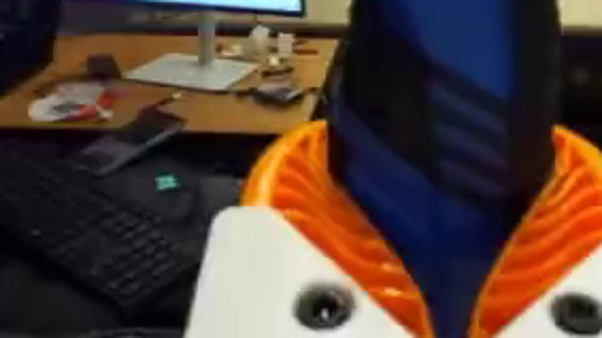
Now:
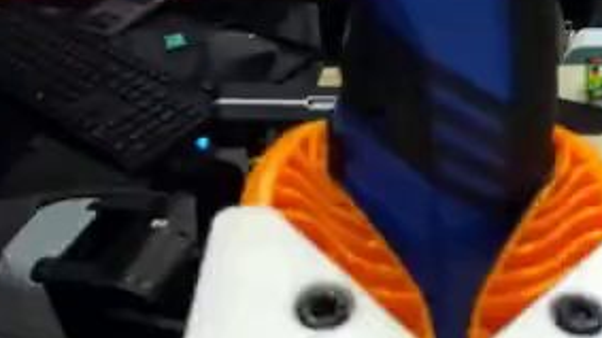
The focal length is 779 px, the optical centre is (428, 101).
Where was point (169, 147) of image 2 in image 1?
[163, 288]
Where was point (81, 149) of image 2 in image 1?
[74, 288]
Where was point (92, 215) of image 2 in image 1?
out of view
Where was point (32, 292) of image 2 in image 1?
out of view
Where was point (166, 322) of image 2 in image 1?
out of view
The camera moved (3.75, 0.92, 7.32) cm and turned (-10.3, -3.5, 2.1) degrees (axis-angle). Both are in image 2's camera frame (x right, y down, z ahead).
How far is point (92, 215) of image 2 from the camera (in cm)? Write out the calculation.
Same point in image 1: out of view, so can't triangulate
Estimated depth ≈ 39.0 cm
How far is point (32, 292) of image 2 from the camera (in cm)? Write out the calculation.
Same point in image 1: out of view, so can't triangulate
Estimated depth ≈ 36.0 cm
